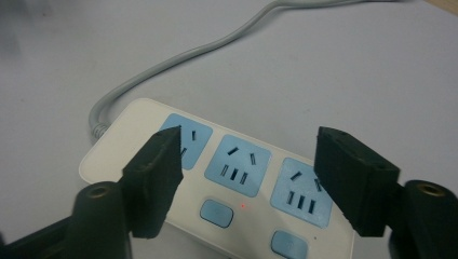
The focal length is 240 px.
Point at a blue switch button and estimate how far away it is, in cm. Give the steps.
Pixel: (216, 213)
Endpoints: (202, 206), (230, 220)
Span in pixels = sqrt((230 - 202)**2 + (220 - 206)**2) = 31 px
Physical span ~ 1.7 cm
Depth = focal length * physical span / span in pixels = 240 * 1.7 / 31 = 13.2 cm
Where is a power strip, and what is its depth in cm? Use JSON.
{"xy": [253, 205], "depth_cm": 13.4}
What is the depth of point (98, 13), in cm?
28.0
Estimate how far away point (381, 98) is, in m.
0.22
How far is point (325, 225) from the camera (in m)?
0.13
